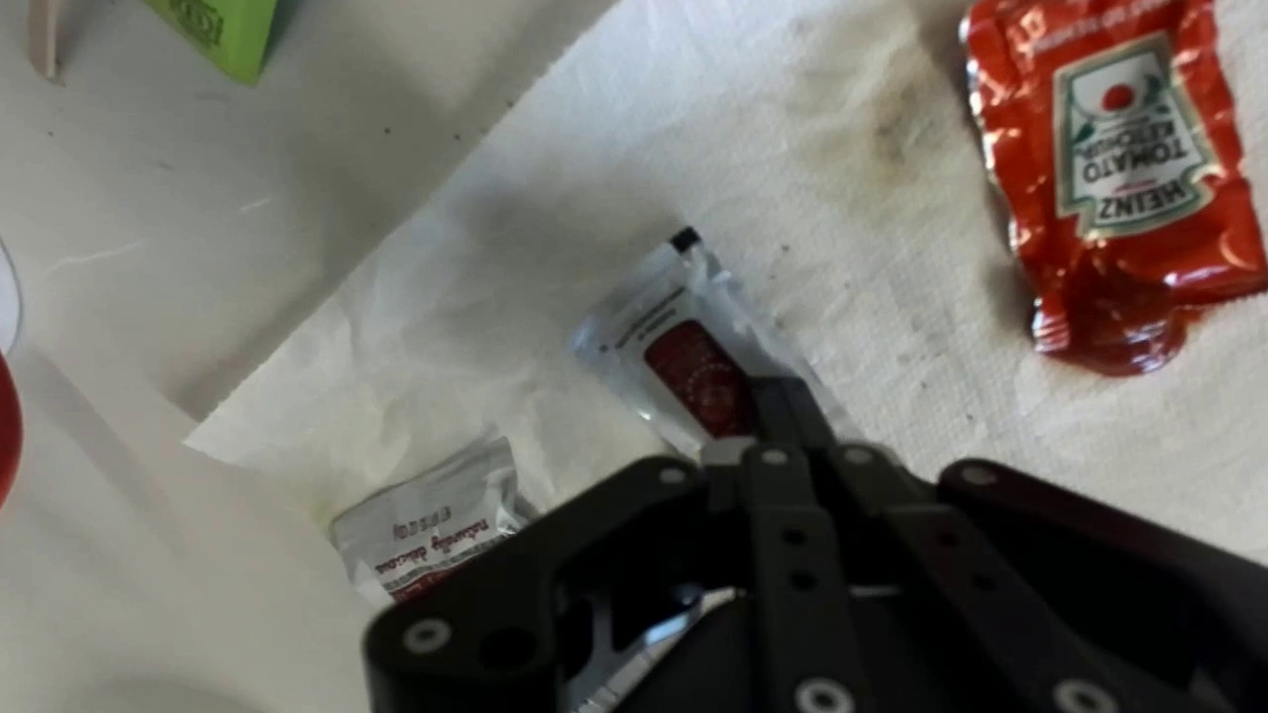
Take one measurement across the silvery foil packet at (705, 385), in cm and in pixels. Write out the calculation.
Actual size ≈ 3.8 cm
Opposite edges: (655, 429), (773, 326)
Size in the image = √((773 - 655)² + (429 - 326)²) = 157 px
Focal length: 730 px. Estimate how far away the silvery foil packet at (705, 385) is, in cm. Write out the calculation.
Depth = focal length × actual size / size in the image = 730 × 3.8 / 157 = 17.7 cm
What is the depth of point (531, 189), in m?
0.161
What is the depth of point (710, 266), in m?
0.159
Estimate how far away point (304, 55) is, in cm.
16.3
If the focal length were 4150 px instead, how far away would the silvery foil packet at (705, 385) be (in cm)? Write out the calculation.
Depth = focal length × actual size / size in the image = 4150 × 3.8 / 157 = 100.4 cm
